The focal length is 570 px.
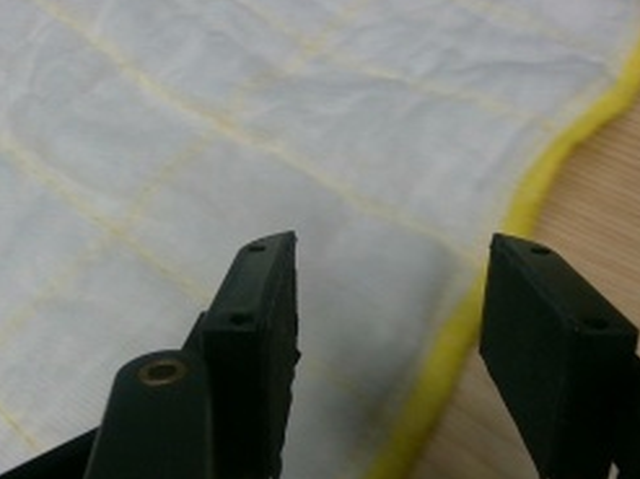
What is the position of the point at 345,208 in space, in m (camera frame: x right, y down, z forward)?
(0.007, -0.008, 0.150)

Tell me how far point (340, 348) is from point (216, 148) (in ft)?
0.229

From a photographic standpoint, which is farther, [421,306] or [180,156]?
[180,156]

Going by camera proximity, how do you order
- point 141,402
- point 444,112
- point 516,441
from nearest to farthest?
point 141,402 → point 516,441 → point 444,112

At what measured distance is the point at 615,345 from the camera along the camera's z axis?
0.068 metres

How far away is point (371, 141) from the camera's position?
0.162m

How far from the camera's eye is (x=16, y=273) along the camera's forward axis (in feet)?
0.472

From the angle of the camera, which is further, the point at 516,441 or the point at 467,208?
the point at 467,208

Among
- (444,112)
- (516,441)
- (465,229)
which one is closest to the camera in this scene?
(516,441)

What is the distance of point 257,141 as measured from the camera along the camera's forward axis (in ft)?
0.537

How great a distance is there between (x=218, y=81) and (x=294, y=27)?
0.035 meters

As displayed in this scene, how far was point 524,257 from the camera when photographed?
0.285 feet

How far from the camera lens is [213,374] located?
0.071 metres

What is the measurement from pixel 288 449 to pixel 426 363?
36mm

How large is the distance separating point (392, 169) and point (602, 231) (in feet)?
0.188

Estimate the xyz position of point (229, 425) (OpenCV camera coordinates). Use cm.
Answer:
(-1.2, 2.4, 7.2)

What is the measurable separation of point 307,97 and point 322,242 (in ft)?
0.172

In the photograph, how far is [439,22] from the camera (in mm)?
191

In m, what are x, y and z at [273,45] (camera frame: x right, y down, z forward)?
(-0.015, -0.064, 0.187)

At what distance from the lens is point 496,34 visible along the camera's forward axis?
0.612ft

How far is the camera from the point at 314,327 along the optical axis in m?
0.132

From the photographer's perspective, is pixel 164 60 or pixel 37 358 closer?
pixel 37 358
